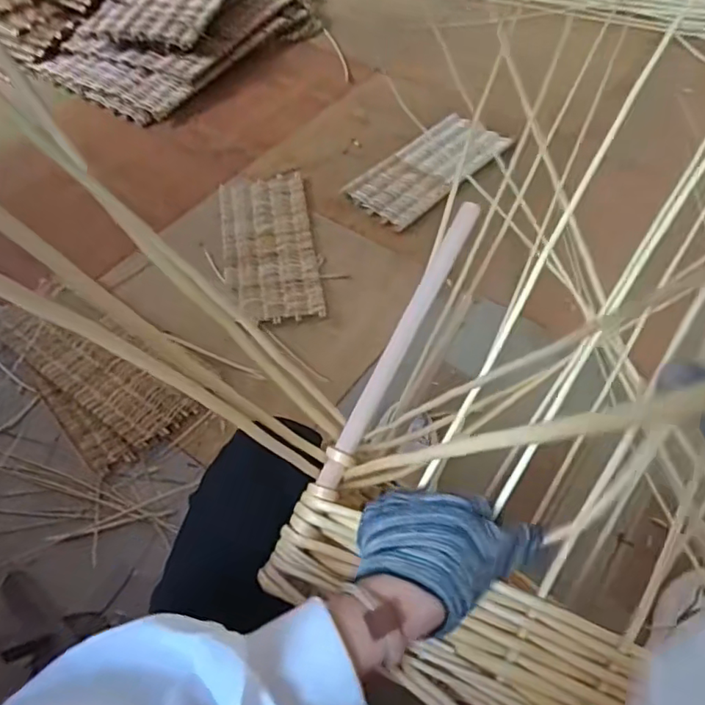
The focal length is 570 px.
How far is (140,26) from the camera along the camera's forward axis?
5.312ft

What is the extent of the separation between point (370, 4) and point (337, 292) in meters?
1.376

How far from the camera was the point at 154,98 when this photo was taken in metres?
1.584

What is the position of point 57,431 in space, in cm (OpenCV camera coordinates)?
(-52.6, 14.1, 101.4)

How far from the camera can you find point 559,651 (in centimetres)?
36.0

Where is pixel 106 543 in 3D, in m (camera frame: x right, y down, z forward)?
(-0.376, 0.292, 0.868)

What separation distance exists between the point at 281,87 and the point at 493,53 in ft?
2.208

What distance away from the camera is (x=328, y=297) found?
1.164m

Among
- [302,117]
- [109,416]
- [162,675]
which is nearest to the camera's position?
[162,675]

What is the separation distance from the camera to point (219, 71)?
1649 millimetres

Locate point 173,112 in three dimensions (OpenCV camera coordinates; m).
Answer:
(-0.494, -0.663, 1.572)

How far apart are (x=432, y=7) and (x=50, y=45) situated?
4.030 ft

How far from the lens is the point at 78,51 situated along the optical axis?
5.498ft

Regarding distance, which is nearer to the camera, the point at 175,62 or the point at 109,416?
the point at 109,416

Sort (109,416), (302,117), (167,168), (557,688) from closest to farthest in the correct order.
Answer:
(557,688) → (109,416) → (167,168) → (302,117)

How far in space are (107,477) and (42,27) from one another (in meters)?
1.510

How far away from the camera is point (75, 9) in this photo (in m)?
1.739

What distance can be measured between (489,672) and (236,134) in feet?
4.748

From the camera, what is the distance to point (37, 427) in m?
1.013

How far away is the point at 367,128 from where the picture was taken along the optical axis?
1555 millimetres

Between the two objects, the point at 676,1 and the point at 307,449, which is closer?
the point at 307,449

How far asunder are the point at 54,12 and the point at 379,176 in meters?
1.174

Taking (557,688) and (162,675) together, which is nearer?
(162,675)
